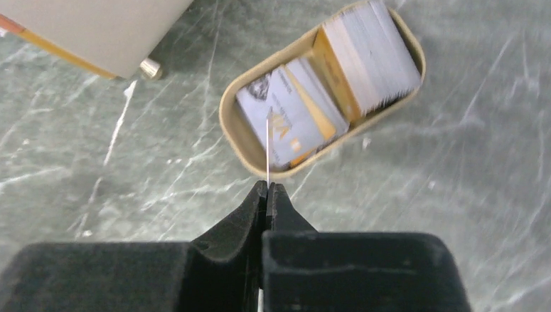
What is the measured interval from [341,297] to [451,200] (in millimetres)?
320

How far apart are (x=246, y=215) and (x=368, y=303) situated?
74 mm

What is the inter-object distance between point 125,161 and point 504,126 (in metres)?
0.396

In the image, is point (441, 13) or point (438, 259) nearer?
point (438, 259)

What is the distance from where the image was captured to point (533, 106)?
29.5cm

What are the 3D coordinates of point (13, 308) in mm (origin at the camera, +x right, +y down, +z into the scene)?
(-25, 15, 31)

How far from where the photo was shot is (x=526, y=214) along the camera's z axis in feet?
0.958

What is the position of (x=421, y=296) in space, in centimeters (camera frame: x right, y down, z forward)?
(1.4, 1.4, 3.0)

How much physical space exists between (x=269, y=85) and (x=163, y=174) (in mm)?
150

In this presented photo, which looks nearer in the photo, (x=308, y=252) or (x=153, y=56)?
(x=308, y=252)

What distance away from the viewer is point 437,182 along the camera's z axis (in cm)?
30.3

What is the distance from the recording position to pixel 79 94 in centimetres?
35.2

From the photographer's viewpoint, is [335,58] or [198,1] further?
[198,1]

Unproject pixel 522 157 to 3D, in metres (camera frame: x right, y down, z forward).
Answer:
(0.243, 0.001, 0.294)

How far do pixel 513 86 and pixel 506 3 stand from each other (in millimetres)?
85

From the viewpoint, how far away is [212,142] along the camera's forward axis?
331mm

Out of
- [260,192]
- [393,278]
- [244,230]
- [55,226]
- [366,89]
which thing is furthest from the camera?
[55,226]

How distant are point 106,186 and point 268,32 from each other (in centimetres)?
24.5

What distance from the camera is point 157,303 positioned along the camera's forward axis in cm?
3.0

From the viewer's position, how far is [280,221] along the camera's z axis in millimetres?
93

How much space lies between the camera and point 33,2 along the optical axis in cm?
15.7

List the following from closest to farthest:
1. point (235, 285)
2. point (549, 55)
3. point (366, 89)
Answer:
point (235, 285), point (366, 89), point (549, 55)

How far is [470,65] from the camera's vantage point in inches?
11.94
